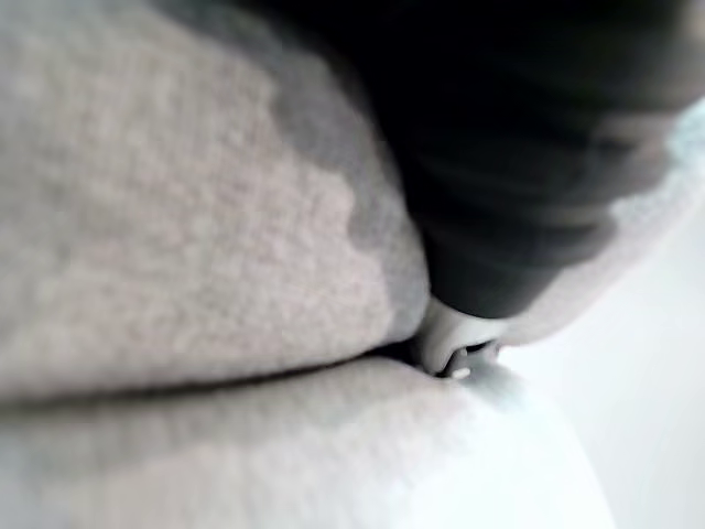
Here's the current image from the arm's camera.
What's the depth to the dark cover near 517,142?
0.052 metres

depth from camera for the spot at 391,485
0.063 metres

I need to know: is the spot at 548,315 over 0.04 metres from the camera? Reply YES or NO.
YES

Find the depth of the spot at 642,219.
0.068 metres

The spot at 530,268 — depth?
0.061 metres

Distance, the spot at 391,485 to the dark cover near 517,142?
0.064 metres

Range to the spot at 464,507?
0.070 metres

